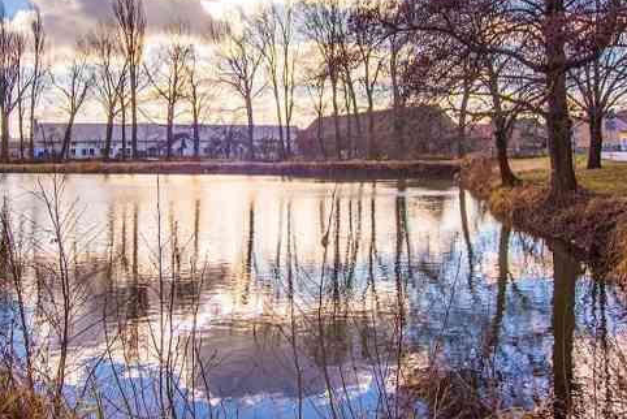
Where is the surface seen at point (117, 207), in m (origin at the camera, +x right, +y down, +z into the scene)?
(-5.48, -0.06, 16.86)

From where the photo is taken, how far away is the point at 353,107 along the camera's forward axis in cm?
4397

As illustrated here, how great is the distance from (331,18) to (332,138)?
52.1ft

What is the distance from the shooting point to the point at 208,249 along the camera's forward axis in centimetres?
1083

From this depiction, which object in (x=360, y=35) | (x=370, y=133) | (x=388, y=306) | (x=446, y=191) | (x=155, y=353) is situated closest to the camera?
(x=155, y=353)

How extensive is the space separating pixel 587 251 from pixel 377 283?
409 centimetres

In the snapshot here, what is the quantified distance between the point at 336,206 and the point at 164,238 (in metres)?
7.73

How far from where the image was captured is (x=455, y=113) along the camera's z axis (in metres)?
15.1

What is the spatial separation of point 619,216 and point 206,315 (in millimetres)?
7043

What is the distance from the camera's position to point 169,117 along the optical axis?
45.1 metres

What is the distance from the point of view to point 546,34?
246 inches

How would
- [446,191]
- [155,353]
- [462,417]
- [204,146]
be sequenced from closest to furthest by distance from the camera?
[462,417] → [155,353] → [446,191] → [204,146]

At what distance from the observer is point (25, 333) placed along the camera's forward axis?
369cm

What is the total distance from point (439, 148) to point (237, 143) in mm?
24923

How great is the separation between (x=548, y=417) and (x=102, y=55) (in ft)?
149

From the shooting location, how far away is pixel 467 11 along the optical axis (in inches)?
381

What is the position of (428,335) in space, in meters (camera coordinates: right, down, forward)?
(1.12, 1.22, 6.51)

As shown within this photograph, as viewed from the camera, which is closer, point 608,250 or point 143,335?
point 143,335

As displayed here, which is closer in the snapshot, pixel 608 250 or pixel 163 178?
pixel 608 250

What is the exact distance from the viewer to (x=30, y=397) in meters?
3.83

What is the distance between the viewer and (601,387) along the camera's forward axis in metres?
5.20

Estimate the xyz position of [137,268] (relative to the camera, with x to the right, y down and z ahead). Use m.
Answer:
(-2.61, 0.86, 9.03)

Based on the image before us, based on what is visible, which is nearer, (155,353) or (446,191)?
(155,353)
